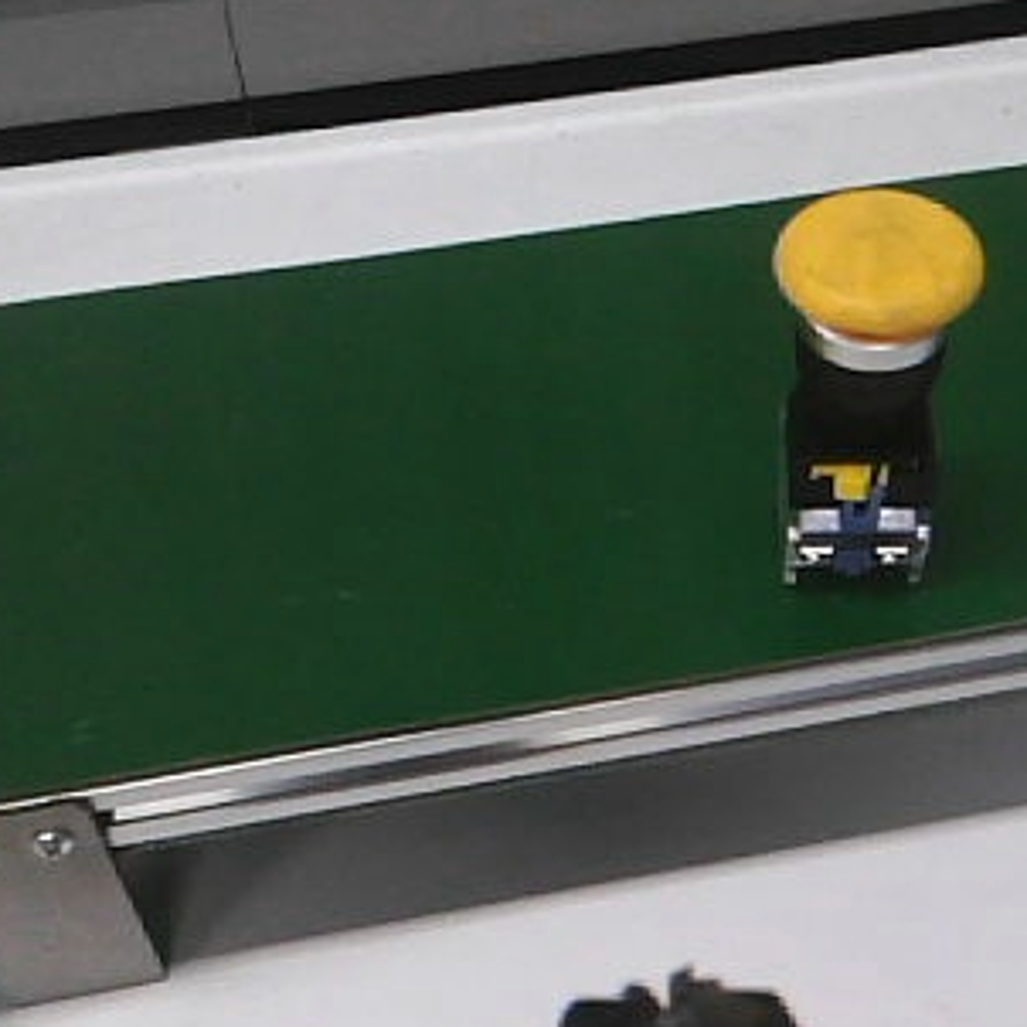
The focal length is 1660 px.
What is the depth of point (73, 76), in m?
0.55
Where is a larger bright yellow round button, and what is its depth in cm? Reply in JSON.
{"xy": [875, 263], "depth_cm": 30.9}
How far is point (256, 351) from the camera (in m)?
0.40
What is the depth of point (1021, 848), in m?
0.40
